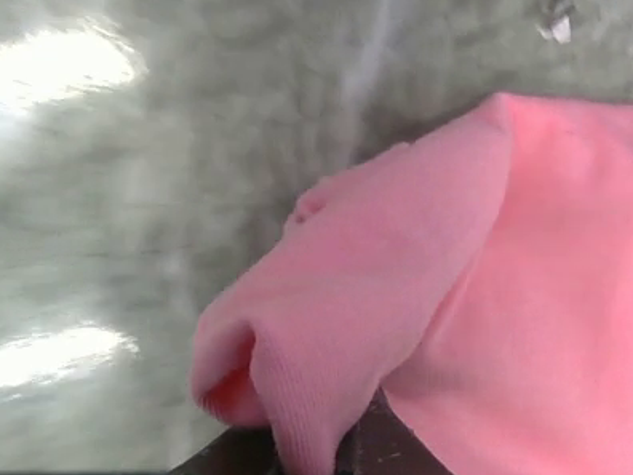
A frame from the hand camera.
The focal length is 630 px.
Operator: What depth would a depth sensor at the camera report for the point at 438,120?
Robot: 15.6 centimeters
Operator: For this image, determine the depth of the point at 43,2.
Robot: 13.5 centimeters
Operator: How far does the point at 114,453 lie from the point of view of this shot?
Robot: 16.3 centimeters
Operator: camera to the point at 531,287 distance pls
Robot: 16.1 centimeters
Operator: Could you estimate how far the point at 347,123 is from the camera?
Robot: 15.2 centimeters
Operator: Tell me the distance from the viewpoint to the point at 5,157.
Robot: 14.1 centimeters
